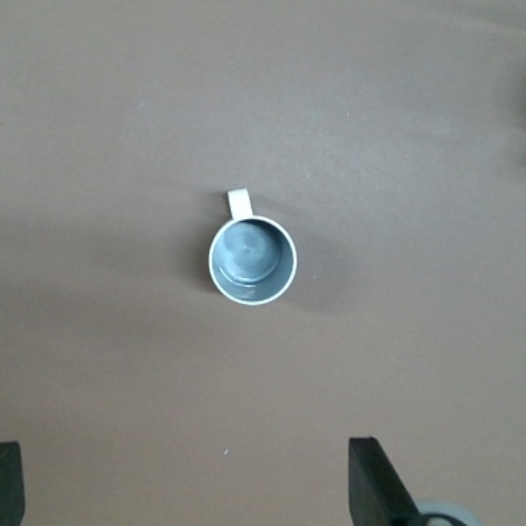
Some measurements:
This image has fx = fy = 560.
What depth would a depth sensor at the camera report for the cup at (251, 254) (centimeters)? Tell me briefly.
I'd say 60.5 centimetres.
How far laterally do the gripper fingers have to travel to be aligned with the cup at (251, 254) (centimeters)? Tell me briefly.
That's 4.5 centimetres right.
